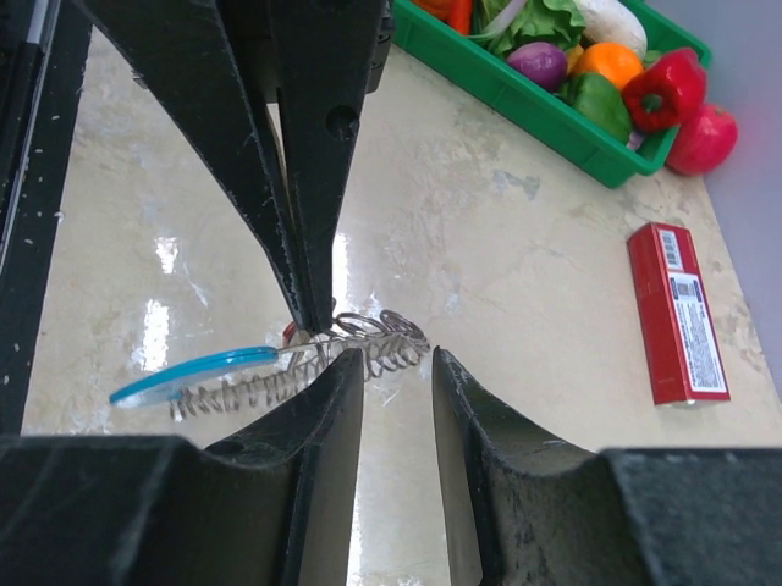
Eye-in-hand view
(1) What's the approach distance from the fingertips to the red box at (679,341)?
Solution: 17.9 centimetres.
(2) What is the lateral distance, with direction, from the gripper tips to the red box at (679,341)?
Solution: About 26.7 centimetres to the right.
